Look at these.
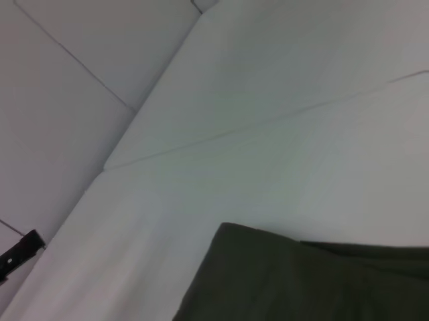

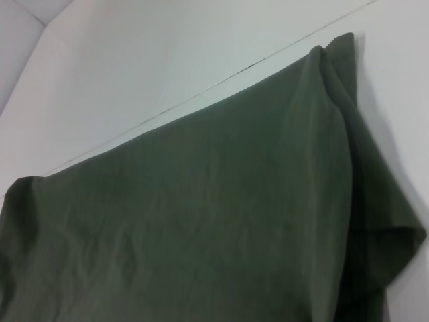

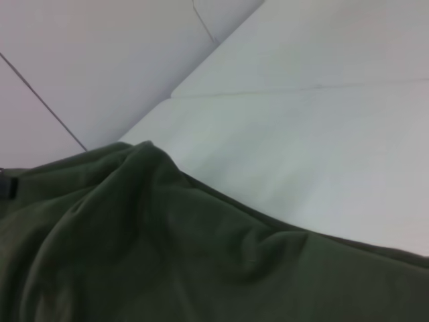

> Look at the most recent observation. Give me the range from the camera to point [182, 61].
912mm.
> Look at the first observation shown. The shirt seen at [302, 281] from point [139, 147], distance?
I'd say 571mm.
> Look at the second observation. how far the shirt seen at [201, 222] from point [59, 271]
~180mm
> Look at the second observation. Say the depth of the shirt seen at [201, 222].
Its depth is about 303mm.
